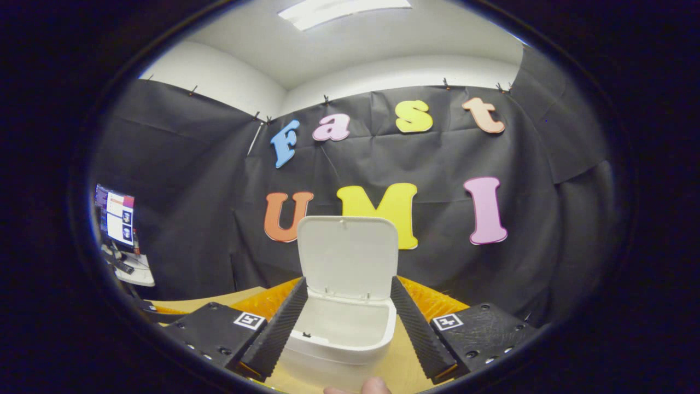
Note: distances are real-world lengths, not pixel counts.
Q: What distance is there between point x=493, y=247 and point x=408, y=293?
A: 24.7 inches.
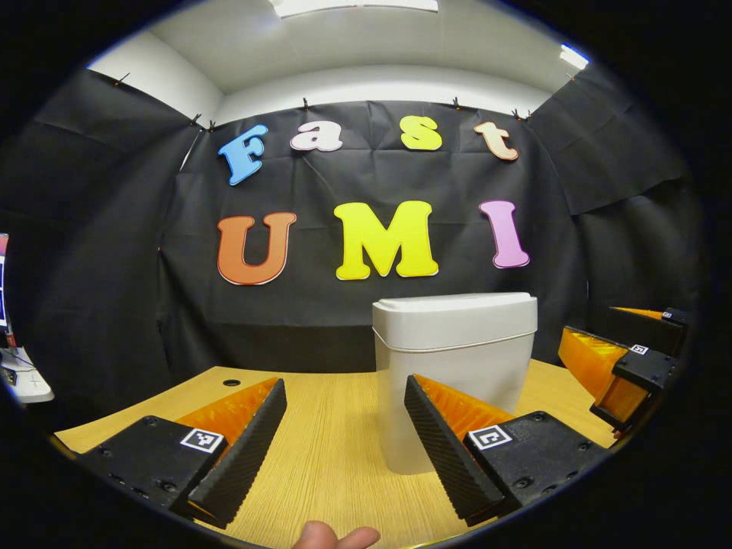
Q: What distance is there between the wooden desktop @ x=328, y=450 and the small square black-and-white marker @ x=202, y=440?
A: 13.7 inches.
